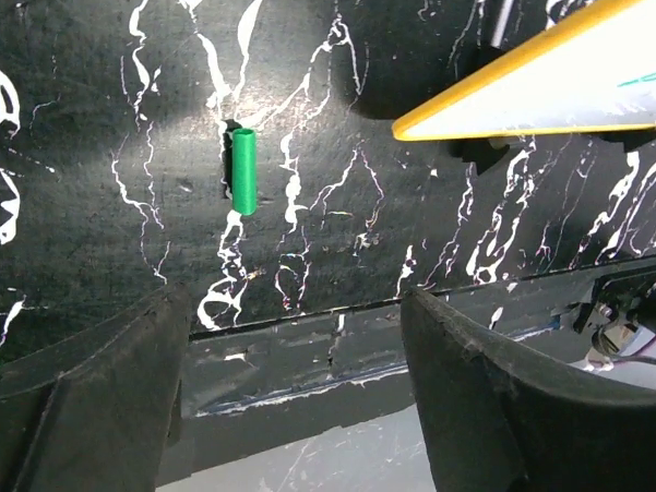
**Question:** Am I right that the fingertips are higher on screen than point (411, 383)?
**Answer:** Yes.

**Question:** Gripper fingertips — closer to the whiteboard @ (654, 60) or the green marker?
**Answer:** The green marker.

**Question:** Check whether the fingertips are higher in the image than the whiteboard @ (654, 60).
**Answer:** No.

